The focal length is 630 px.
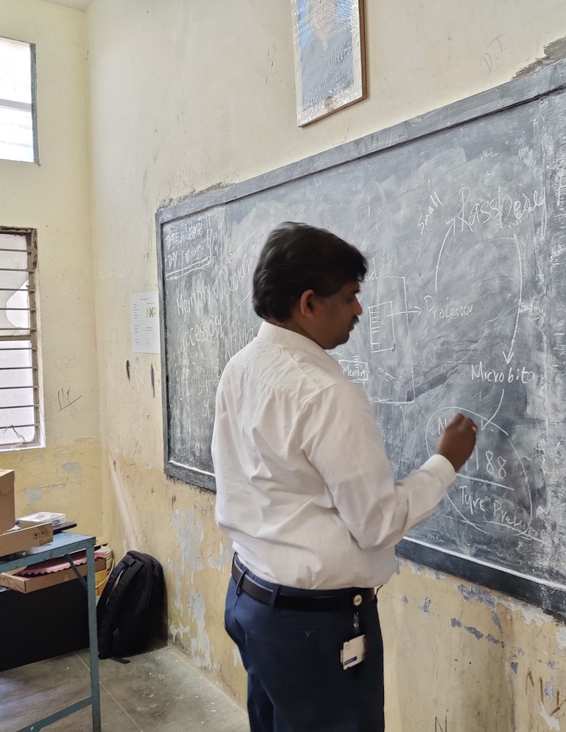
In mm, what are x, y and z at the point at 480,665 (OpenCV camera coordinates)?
(490, 742, 1561)

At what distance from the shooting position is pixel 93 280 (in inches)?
152

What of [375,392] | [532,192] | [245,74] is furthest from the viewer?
[245,74]

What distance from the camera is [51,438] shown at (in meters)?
3.73

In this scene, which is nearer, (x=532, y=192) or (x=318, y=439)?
(x=318, y=439)

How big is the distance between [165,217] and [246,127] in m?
0.73

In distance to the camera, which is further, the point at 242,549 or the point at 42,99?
the point at 42,99

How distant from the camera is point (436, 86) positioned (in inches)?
63.6

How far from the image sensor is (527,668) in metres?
1.45

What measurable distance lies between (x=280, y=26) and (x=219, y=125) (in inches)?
19.4

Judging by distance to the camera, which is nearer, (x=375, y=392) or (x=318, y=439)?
(x=318, y=439)

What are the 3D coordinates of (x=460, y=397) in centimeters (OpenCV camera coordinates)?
(44, 8, 158)

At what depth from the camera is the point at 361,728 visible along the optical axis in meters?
1.29

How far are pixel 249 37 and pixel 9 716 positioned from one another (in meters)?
2.84

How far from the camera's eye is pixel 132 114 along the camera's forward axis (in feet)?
10.7

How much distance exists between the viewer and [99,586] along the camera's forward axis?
3.47 m

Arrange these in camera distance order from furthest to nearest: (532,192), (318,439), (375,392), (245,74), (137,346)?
1. (137,346)
2. (245,74)
3. (375,392)
4. (532,192)
5. (318,439)

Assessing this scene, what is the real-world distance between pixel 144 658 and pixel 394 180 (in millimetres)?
2461

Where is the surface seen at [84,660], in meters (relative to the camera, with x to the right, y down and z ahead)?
(-0.96, 1.42, 3.04)

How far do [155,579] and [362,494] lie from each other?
223 centimetres

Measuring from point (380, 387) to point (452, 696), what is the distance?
830 mm

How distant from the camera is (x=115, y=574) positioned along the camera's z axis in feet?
10.5

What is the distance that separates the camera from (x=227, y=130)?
2.51 meters
